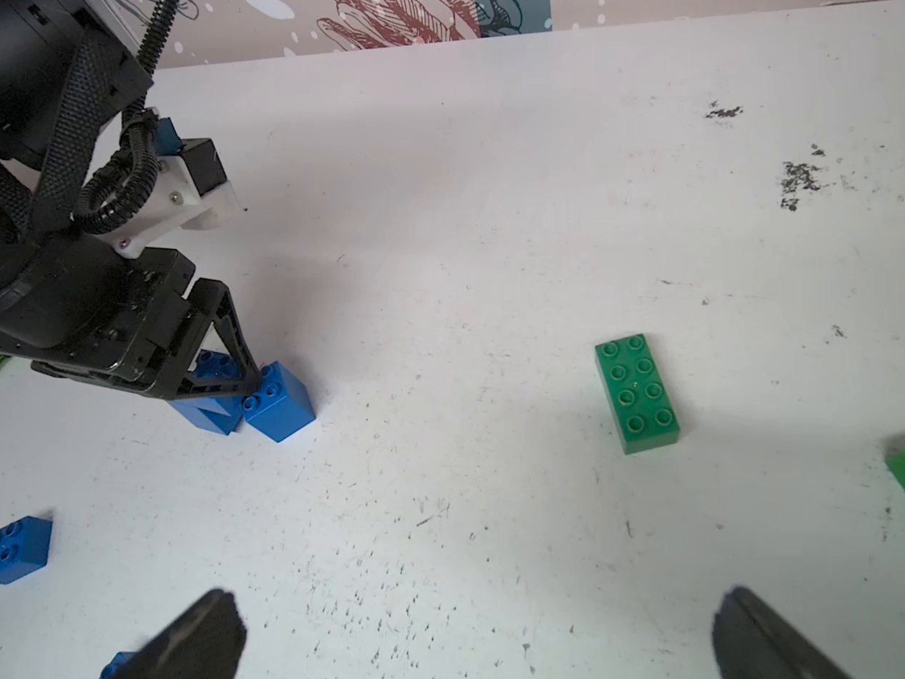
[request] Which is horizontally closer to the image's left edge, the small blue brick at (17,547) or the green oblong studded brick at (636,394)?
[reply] The small blue brick
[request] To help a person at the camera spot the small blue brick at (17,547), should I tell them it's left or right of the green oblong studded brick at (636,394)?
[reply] Left
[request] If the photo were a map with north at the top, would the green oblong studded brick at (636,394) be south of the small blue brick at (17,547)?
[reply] No
